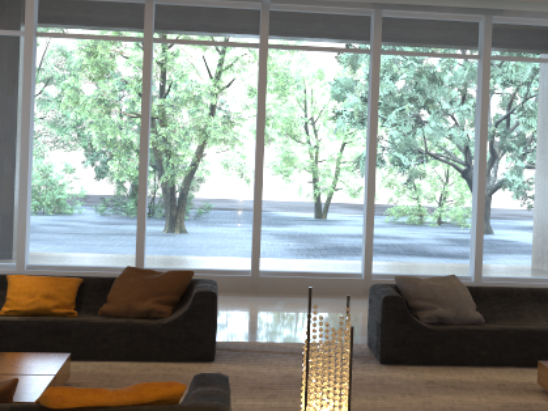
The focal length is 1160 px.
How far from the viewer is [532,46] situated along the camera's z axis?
47.2 feet

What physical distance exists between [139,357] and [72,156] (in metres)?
5.36

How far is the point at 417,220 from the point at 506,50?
2.42 m

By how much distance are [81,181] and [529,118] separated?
5.58 meters

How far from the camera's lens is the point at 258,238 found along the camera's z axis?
14118 mm

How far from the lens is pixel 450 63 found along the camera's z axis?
14.3m

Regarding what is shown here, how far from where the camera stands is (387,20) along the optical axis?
14278 millimetres

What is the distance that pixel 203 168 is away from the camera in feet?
46.8

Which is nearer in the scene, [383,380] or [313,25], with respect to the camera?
[383,380]

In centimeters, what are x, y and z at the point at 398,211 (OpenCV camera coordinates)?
(155, 7, 1440)

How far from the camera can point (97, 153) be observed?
14205mm

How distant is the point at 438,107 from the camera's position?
14.4 m

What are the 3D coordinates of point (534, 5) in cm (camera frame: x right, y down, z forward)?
(307, -236, 1345)

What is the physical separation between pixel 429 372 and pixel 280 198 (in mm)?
5459

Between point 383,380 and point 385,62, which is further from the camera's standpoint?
point 385,62

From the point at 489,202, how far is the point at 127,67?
15.7ft

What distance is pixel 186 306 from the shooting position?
9548 millimetres

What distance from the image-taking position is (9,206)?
14189mm

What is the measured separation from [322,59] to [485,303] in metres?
5.07

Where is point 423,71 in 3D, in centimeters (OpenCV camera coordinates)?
(186, -167, 1433)
